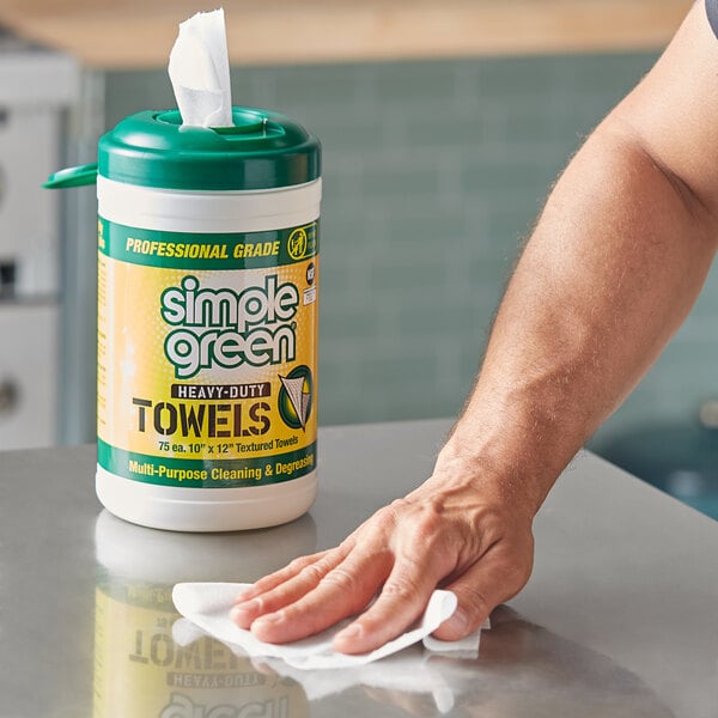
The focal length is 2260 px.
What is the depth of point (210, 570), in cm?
136.2
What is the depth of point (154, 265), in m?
1.355
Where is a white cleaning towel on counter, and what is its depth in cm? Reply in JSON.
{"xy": [311, 647], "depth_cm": 124.7}
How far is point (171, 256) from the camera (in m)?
1.349
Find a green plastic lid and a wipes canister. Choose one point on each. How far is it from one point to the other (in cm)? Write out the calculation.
Green plastic lid: at (204, 153), depth: about 134.4 cm
Wipes canister: at (207, 320), depth: about 135.7 cm
Offset across the image: about 9.9 cm
Depth offset = 135.7 - 134.4 = 1.3 cm
Straight-line distance = sqrt(offset across the image^2 + depth offset^2) = sqrt(9.9^2 + 1.3^2) = 10.0 cm
